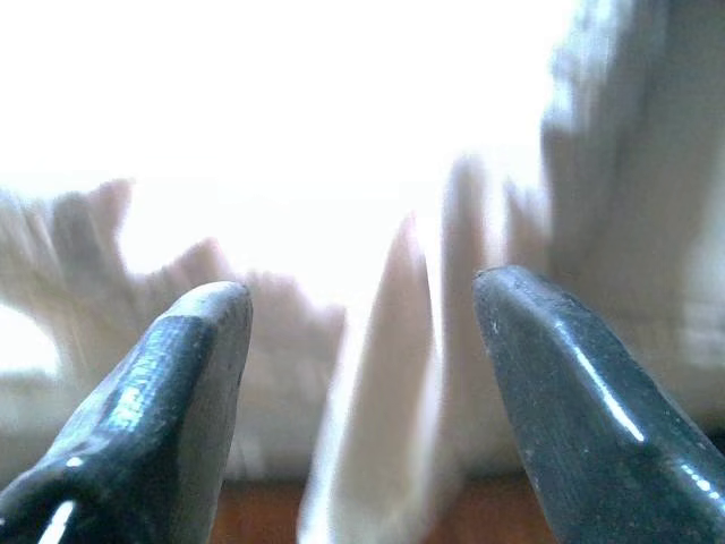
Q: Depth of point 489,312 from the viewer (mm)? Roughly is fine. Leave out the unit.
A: 92
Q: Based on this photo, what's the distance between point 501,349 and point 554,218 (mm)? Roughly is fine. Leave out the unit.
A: 145
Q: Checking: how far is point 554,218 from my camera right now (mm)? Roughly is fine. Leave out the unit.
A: 211
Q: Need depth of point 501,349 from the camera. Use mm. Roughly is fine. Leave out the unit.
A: 87
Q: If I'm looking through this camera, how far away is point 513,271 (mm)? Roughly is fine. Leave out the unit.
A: 89
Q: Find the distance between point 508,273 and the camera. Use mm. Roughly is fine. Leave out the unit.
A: 89
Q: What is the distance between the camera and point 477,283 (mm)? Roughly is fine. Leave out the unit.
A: 100
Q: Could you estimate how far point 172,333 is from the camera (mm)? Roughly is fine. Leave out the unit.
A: 67
